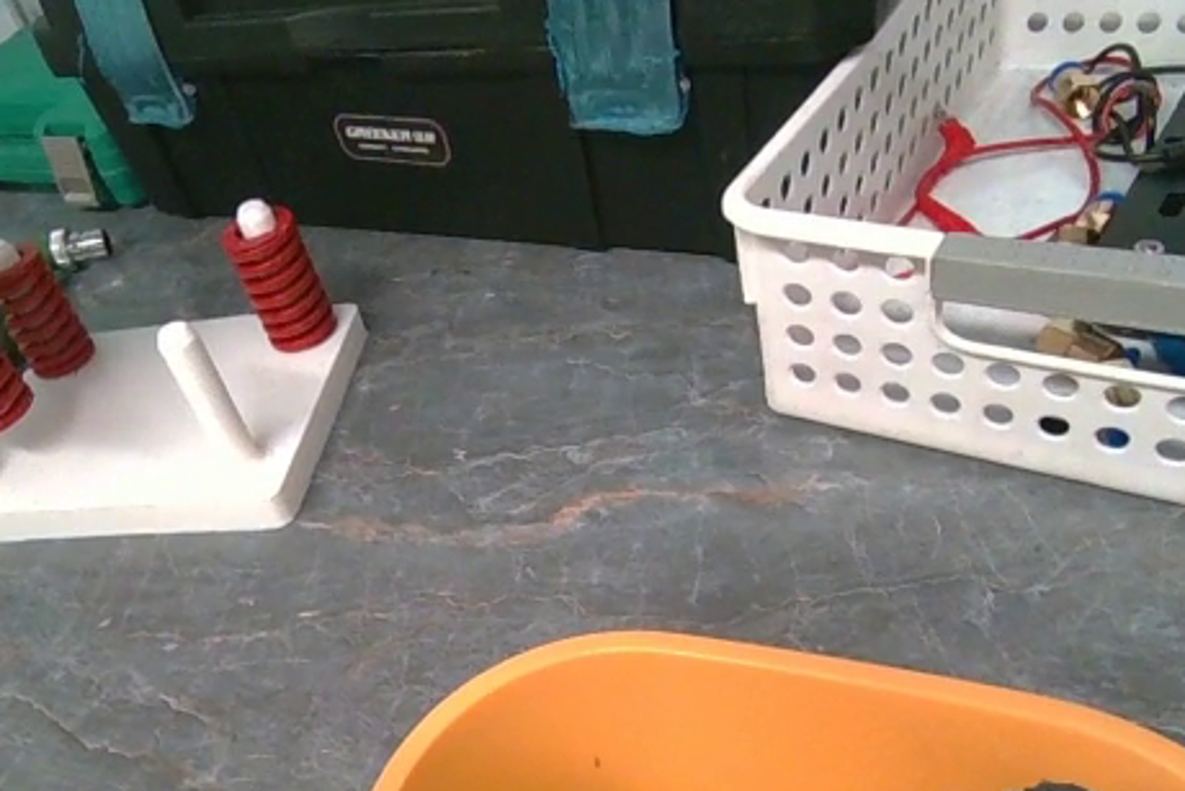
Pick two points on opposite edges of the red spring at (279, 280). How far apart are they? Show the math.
Physical span: about 4.8 cm
Edges: (261, 237), (308, 346)
Apparent span = sqrt((308 - 261)^2 + (346 - 237)^2) = 119 px
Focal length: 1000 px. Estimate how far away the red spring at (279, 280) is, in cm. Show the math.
Distance = focal length * physical span / apparent span = 1000 * 4.8 / 119 = 40.3 cm
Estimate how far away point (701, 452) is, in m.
0.331
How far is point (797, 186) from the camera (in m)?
0.311
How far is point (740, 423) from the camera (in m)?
0.336
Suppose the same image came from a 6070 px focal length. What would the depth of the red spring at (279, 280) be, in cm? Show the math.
Distance = focal length * physical span / apparent span = 6070 * 4.8 / 119 = 244.8 cm
